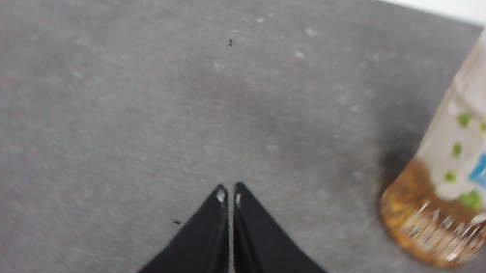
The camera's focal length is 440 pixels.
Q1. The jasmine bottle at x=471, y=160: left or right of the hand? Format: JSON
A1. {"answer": "right"}

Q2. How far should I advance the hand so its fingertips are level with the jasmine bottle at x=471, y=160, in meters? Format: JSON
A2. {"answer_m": 0.10}

